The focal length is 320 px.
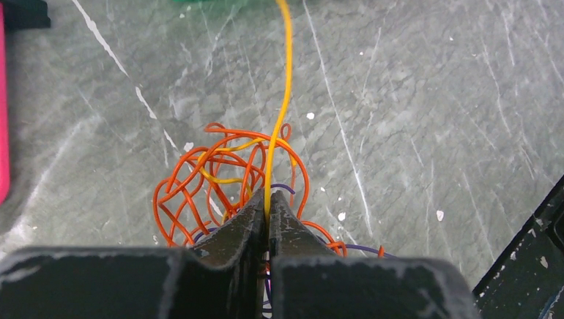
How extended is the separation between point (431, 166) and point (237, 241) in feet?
0.936

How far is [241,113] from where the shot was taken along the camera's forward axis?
0.895 ft

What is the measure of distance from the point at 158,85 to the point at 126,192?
90mm

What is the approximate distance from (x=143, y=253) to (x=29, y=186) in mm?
239

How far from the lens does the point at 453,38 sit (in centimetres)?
37.8

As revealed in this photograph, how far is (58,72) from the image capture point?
0.238 m

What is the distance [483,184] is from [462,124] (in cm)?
6.9

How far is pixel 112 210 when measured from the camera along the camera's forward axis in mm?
225

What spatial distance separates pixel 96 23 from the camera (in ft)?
0.839

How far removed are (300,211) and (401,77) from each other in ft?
0.619

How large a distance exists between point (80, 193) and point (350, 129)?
0.229 metres

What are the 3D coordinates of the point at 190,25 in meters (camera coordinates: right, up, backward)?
(-0.082, 0.119, -0.280)

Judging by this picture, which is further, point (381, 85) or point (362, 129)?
point (381, 85)

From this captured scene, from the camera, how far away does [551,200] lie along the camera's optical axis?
0.357 m

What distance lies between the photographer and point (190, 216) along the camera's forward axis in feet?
0.786

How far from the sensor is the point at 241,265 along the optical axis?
0.065 meters

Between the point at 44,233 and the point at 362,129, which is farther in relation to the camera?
the point at 362,129

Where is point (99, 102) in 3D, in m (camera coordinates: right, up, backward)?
(-0.140, 0.044, -0.241)

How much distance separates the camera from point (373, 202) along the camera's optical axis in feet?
0.946

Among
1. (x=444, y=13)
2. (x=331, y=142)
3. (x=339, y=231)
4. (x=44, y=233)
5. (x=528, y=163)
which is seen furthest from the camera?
(x=444, y=13)

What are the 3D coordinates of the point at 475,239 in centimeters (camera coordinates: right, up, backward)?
(19.3, -8.0, -31.2)

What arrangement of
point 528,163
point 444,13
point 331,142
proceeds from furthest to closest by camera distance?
point 444,13 → point 528,163 → point 331,142

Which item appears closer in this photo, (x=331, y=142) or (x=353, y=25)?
(x=331, y=142)
